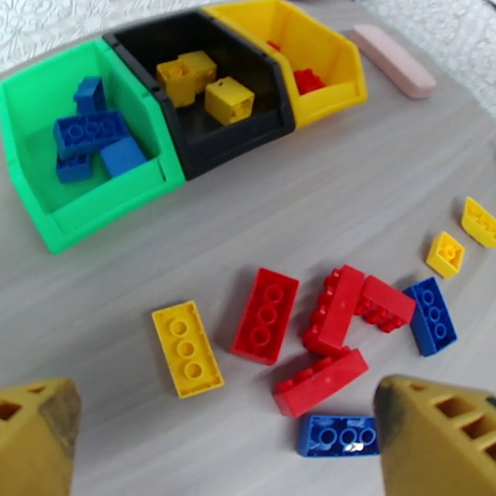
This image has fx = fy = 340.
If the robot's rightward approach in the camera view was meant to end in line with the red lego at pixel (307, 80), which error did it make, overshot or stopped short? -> Stopped short
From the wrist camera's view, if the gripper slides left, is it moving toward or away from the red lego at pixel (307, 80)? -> Away from
